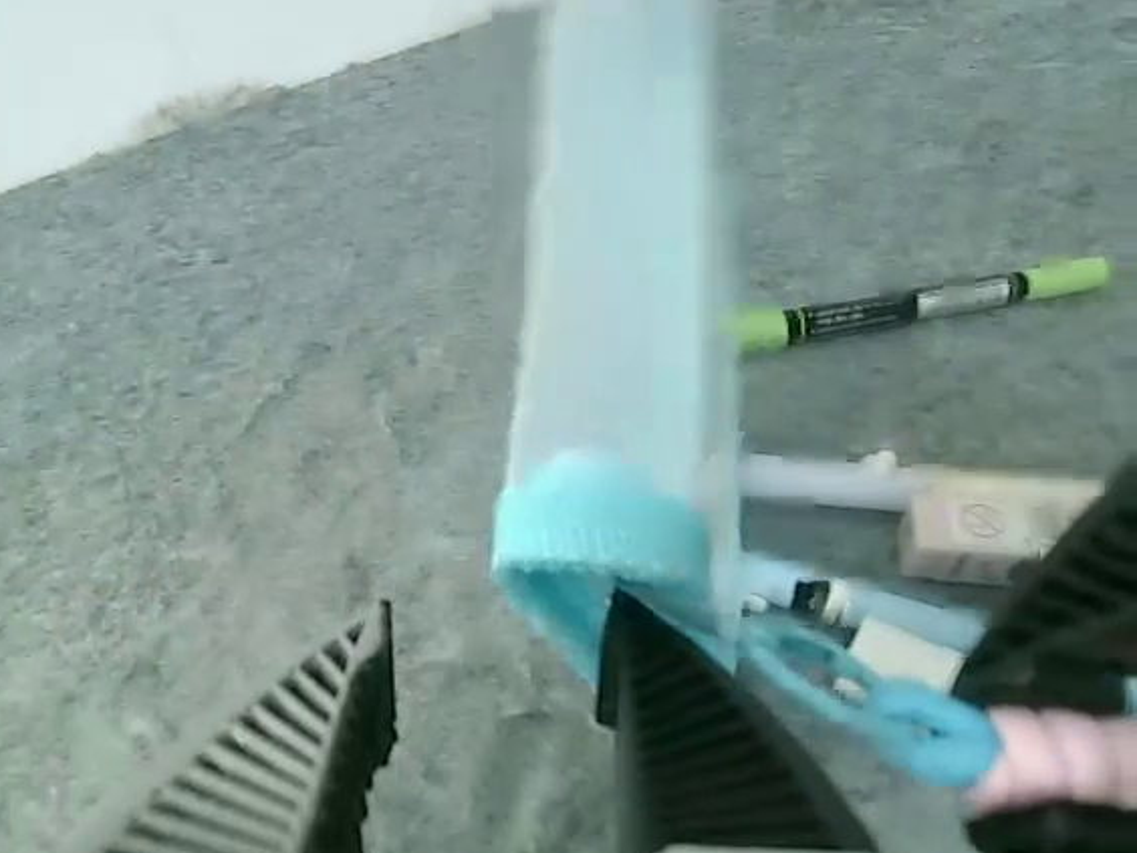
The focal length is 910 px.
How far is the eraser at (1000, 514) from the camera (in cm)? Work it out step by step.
Physical size ≈ 2.7 cm
Edges: (997, 582), (1002, 474)
Size in pixels = √((1002 − 997)² + (582 − 474)²) = 108 px
Depth = focal length × physical size ÷ size in pixels = 910 × 2.7 ÷ 108 = 22.8 cm
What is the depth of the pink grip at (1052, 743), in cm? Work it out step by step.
Physical size ≈ 1.1 cm
Edges: (1052, 710), (1052, 799)
Size in pixels = 799 − 710 = 89 px
Depth = focal length × physical size ÷ size in pixels = 910 × 1.1 ÷ 89 = 11.2 cm
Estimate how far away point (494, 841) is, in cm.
20.5
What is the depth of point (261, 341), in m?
0.314
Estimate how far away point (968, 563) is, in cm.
22.0
